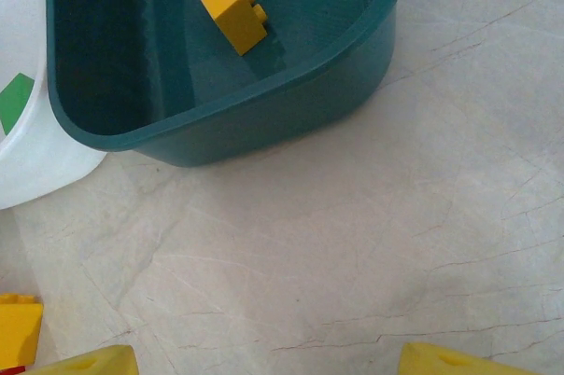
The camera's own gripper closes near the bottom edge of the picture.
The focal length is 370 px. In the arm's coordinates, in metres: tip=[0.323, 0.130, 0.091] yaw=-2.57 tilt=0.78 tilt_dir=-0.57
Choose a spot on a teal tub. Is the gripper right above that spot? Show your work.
Teal tub: pixel (247, 122)
Going straight down, the gripper lands at: (333, 340)
Gap right in the image ≈ -0.020 m
Gap up in the image ≈ 0.089 m
Image right, in the arm's axes = (cos(yaw), sin(yaw)) = (cos(-2.57), sin(-2.57)) = (-0.841, -0.541)
Image up, in the arm's axes = (-sin(yaw), cos(yaw)) = (0.541, -0.841)
Move = gap right × image right + gap up × image up = -0.020 × (-0.841, -0.541) + 0.089 × (0.541, -0.841) = (0.065, -0.064) m
Target = tip + move = (0.323, 0.130) + (0.065, -0.064) = (0.388, 0.066) m
Distance to move = √(0.065² + (-0.064)²) = 0.091 m
Lined up (within 0.02 m)? 0.091 ≥ 0.02, so no
